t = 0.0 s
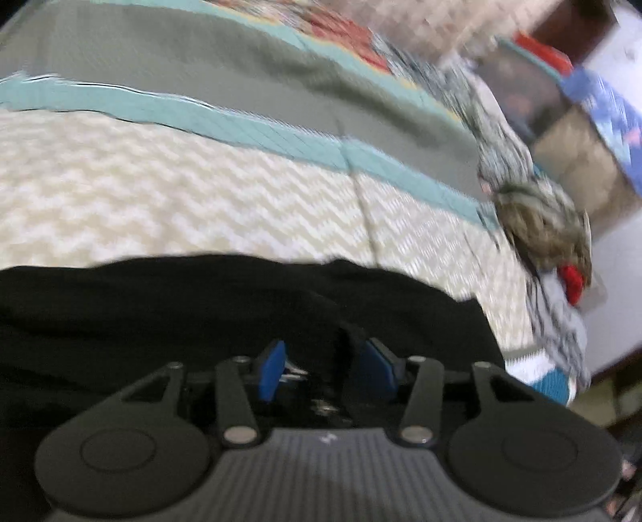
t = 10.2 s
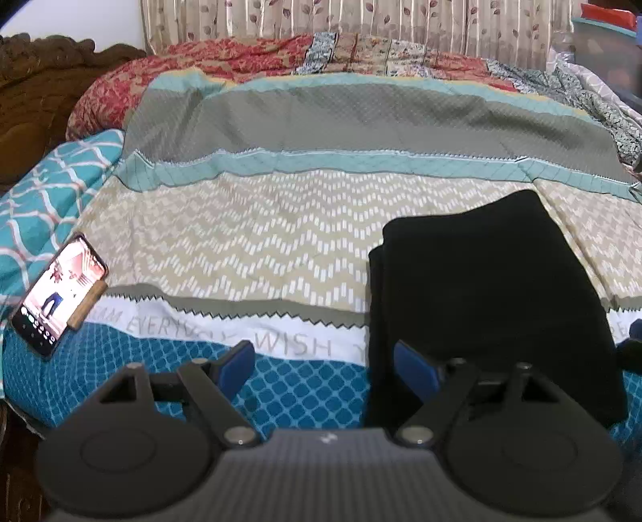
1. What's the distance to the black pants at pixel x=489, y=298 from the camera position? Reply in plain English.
Measured from the camera, the black pants at pixel x=489, y=298 are 6.7 in away.
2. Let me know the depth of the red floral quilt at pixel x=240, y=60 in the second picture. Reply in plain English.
The red floral quilt at pixel x=240, y=60 in the second picture sits 30.6 in from the camera.
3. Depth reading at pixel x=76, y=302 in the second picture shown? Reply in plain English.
Pixel x=76, y=302 in the second picture shown has a depth from the camera of 10.6 in.
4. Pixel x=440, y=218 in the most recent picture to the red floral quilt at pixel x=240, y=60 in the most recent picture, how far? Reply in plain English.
The vector from pixel x=440, y=218 in the most recent picture to the red floral quilt at pixel x=240, y=60 in the most recent picture has a length of 37.1 in.
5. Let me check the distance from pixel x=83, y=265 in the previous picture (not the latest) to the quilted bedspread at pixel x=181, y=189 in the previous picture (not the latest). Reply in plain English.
The Euclidean distance from pixel x=83, y=265 in the previous picture (not the latest) to the quilted bedspread at pixel x=181, y=189 in the previous picture (not the latest) measures 4.6 in.
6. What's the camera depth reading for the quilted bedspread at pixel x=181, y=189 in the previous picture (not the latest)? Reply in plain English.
As far as I can tell, the quilted bedspread at pixel x=181, y=189 in the previous picture (not the latest) is 9.5 in from the camera.
